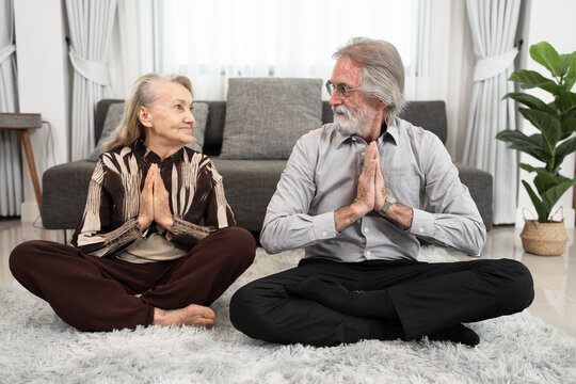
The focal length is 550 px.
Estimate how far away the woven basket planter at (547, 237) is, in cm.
303.5
